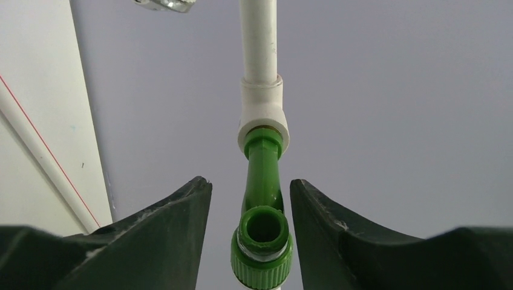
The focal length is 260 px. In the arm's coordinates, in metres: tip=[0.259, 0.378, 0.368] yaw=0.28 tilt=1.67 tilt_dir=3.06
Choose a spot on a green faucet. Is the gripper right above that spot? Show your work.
Green faucet: at (261, 200)
Going straight down, the gripper lands at: (250, 175)
Gap right in the image ≈ 0.016 m
Gap up in the image ≈ -0.015 m
Image right, in the arm's axes = (cos(yaw), sin(yaw)) = (cos(0.28), sin(0.28)) = (0.961, 0.276)
Image up, in the arm's axes = (-sin(yaw), cos(yaw)) = (-0.276, 0.961)
Move = gap right × image right + gap up × image up = 0.016 × (0.961, 0.276) + (-0.015) × (-0.276, 0.961) = (0.020, -0.010) m
Target = tip + move = (0.259, 0.378) + (0.020, -0.010) = (0.279, 0.368) m
Length of the move = √(0.020² + (-0.010)²) = 0.022 m
Lined up (within 0.02 m)? 0.022 ≥ 0.02, so no
